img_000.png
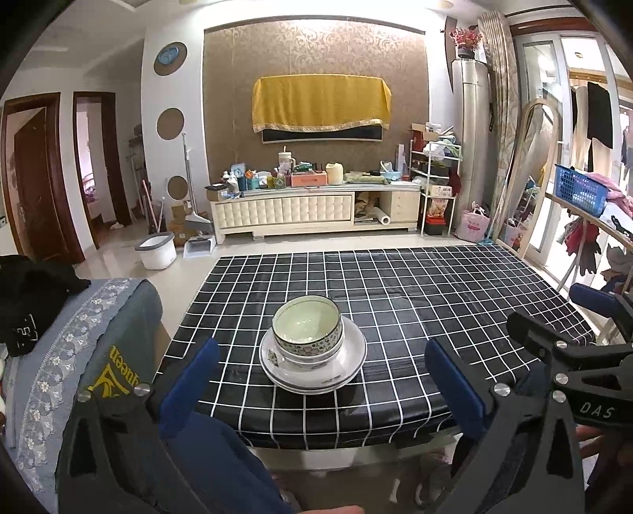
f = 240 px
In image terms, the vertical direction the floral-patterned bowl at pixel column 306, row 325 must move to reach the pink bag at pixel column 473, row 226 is up.
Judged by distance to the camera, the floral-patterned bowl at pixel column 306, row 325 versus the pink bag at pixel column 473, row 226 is closer.
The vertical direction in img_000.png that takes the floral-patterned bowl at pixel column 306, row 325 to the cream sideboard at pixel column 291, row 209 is up.
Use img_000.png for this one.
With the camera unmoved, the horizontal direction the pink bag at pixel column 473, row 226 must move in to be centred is left.
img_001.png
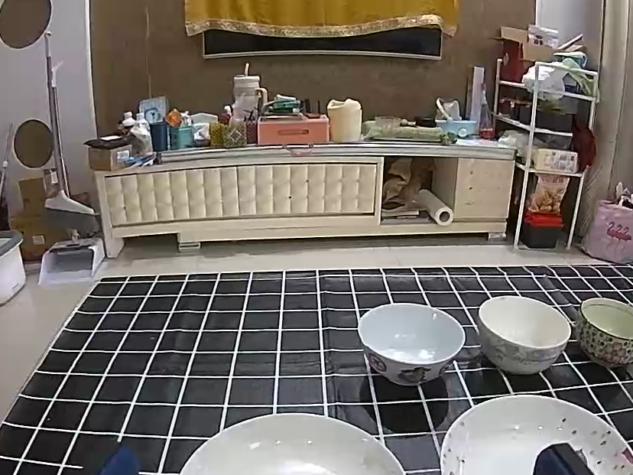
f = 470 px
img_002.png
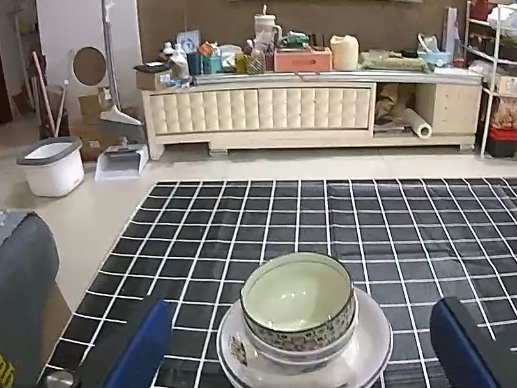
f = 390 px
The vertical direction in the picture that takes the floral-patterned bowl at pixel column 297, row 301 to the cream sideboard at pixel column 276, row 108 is up.
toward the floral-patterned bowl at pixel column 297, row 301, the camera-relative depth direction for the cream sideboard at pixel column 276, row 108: closer
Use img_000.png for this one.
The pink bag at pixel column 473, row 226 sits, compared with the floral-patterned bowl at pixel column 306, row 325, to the right in the photo.
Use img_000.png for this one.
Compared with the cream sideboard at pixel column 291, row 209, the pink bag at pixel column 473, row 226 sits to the right in the photo.
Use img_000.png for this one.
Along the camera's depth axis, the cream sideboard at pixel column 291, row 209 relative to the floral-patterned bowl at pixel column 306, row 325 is farther.
